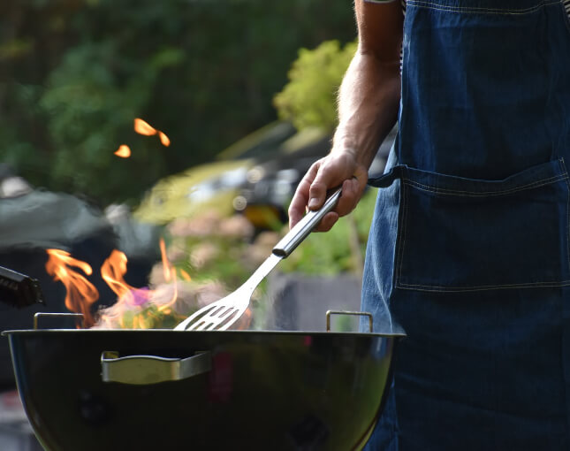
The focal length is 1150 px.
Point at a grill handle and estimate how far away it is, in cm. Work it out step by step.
Pixel: (152, 368)
Opposite edges: (102, 370), (211, 366)
Size in the image = sqrt((211 - 102)^2 + (370 - 366)^2) = 109 px
Physical size ≈ 14.4 cm
Distance = focal length * physical size / size in the image = 1150 * 14.4 / 109 = 151.9 cm
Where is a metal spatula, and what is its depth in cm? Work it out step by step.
Pixel: (245, 292)
Opposite edges: (174, 329), (340, 191)
Size in the image = sqrt((340 - 174)^2 + (329 - 191)^2) = 216 px
Physical size ≈ 32.2 cm
Distance = focal length * physical size / size in the image = 1150 * 32.2 / 216 = 171.4 cm
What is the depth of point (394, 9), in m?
1.999
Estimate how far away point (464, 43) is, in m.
1.875
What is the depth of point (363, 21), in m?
2.025
